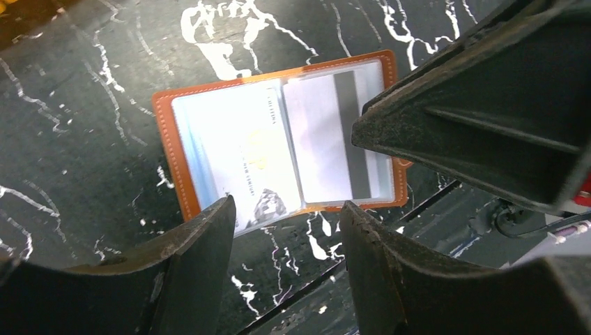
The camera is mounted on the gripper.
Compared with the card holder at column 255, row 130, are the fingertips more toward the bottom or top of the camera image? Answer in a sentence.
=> The fingertips are nearer the bottom of the camera image than the card holder at column 255, row 130.
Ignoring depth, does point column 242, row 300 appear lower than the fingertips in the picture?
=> Yes.
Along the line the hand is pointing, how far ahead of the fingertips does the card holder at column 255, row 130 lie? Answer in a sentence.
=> Depth-wise, along the approach, the card holder at column 255, row 130 lies in front of the fingers by 6.6cm.
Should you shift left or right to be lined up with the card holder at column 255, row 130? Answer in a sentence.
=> To grasp the card holder at column 255, row 130, the jaws have to slide left.
